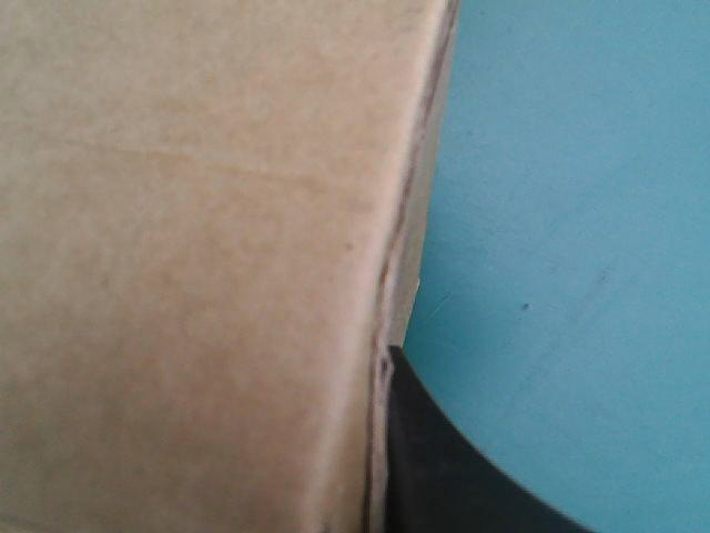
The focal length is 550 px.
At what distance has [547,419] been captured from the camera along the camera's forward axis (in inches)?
10.06

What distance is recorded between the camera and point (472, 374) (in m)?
0.260

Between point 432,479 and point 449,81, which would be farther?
point 449,81

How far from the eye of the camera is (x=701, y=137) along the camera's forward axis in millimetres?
252

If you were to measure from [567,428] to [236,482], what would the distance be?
22.5 cm

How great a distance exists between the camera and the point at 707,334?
249 mm

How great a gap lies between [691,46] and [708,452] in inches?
7.27

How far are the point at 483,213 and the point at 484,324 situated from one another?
0.173 ft

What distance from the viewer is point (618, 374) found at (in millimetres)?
253

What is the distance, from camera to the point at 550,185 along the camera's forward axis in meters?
0.259

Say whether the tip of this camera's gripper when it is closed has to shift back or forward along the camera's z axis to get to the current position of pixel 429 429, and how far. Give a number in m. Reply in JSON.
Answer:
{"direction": "back", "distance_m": 0.037}

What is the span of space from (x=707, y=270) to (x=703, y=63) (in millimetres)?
95

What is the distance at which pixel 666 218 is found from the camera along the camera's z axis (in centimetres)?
25.3

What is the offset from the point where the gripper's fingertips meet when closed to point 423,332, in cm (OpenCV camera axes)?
(3.2, 1.2, 14.1)

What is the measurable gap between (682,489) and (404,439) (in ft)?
0.765

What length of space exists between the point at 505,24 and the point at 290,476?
248mm

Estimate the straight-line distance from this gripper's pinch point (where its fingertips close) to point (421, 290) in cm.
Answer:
14.6

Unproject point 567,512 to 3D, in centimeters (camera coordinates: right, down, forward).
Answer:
(9.8, 12.5, 25.4)

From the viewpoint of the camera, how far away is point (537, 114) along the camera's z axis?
261mm

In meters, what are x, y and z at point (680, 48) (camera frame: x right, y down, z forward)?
(0.150, -0.089, 0.255)

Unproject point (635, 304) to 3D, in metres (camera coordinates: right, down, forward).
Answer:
(0.129, 0.029, 0.253)

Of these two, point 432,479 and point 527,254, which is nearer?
point 432,479

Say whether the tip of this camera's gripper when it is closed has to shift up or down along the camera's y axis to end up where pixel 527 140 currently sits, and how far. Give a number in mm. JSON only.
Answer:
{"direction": "up", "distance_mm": 80}

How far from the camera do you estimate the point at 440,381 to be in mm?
262
